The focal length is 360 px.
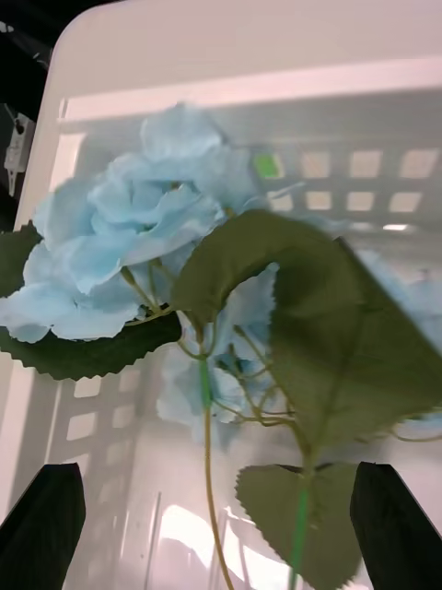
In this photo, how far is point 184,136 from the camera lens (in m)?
0.17

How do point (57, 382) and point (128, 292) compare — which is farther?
point (57, 382)

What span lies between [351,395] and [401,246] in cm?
11.7

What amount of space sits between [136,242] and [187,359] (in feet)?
0.32

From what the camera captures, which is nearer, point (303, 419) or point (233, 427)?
point (303, 419)

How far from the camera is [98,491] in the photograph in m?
0.25

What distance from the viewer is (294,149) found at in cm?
18.3

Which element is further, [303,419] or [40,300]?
[303,419]

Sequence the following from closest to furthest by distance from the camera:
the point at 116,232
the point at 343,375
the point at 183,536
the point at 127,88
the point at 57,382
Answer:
1. the point at 116,232
2. the point at 343,375
3. the point at 57,382
4. the point at 183,536
5. the point at 127,88

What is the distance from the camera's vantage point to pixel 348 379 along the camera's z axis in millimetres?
165

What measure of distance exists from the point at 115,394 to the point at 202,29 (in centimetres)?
32.4

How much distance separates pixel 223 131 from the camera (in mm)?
176

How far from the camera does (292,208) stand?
24.0cm

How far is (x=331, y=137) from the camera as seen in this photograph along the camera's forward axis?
0.17m

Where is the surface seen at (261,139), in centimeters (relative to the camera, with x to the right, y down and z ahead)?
(2.1, -7.7, 17.9)

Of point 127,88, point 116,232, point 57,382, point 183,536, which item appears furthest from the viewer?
point 127,88

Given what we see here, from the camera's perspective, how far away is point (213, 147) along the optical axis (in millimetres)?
173

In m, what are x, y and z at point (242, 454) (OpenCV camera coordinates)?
(0.016, 0.110, 0.250)

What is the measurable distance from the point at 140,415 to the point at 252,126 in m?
0.21

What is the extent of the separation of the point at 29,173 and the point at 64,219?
0.901 feet

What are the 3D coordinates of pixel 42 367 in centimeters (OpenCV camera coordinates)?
(-8.4, 3.4, 17.1)

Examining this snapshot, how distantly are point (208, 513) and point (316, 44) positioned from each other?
1.197 feet

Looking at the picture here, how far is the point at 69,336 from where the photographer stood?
15.3cm
